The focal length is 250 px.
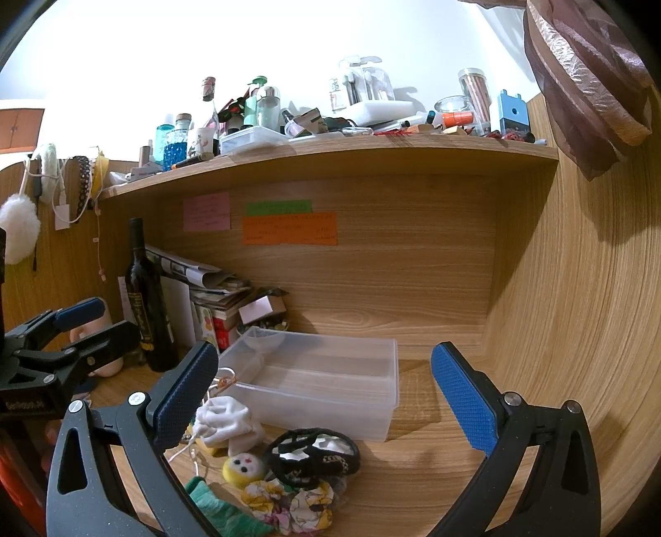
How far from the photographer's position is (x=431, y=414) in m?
0.306

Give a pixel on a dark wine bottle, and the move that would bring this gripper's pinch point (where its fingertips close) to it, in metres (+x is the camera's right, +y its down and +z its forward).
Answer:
[147,301], offset (-0.316, 0.012, 0.242)

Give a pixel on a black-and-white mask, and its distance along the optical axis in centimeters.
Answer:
(314,455), 18.6 centimeters

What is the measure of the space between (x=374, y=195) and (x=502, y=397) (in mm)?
432

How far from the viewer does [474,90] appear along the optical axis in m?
0.295

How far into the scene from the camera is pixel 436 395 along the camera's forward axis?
34.4 centimetres

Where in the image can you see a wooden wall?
(578,331)

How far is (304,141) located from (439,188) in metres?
0.288

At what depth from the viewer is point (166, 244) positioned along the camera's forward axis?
1.927ft

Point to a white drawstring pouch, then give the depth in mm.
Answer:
[225, 421], 228 mm

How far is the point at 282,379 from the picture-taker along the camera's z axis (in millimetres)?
410

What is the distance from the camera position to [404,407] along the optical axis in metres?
0.331

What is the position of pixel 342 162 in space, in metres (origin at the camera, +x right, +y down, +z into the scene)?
(0.023, -0.146, 0.312)

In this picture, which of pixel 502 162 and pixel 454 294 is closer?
pixel 502 162

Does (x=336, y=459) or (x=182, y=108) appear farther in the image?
(x=182, y=108)

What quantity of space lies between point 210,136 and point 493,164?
408 mm

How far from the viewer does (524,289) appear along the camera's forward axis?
0.965ft

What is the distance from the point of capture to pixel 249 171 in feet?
1.086

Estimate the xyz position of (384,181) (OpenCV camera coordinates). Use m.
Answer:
(0.110, -0.171, 0.440)

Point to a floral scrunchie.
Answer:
(289, 502)

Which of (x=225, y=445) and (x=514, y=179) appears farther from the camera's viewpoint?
(x=514, y=179)

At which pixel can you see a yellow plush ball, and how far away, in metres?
(244, 469), 0.195 metres

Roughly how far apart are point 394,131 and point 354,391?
0.370 m
